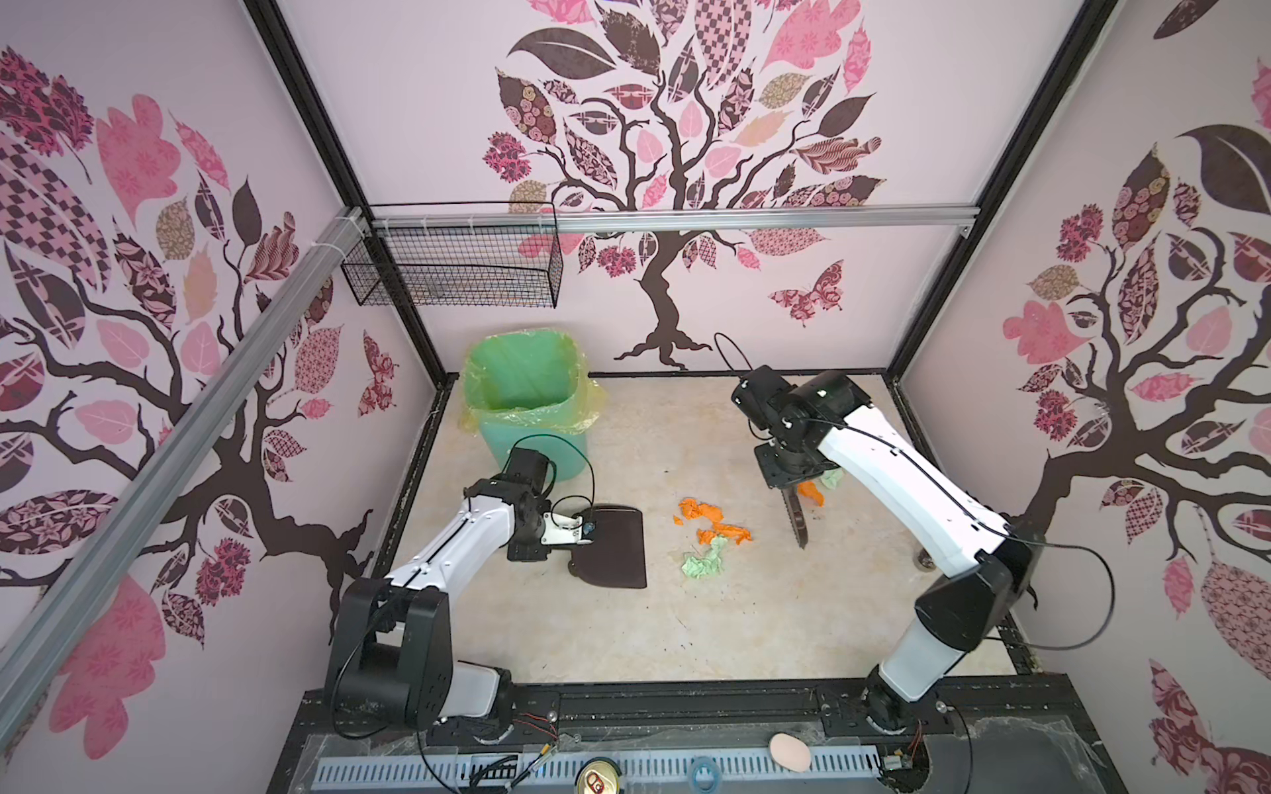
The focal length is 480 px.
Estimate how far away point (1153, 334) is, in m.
0.64
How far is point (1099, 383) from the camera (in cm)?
72.5
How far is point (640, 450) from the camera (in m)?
1.08
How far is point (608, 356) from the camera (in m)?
1.25
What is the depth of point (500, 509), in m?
0.60
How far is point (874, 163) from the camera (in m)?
0.88
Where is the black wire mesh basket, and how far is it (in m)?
(418, 254), 0.952 m
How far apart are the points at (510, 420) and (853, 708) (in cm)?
71.7
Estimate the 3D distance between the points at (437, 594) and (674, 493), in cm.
61.7
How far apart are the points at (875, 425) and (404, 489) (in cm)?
98.8
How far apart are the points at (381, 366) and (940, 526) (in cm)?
103.2
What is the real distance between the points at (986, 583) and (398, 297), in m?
1.12
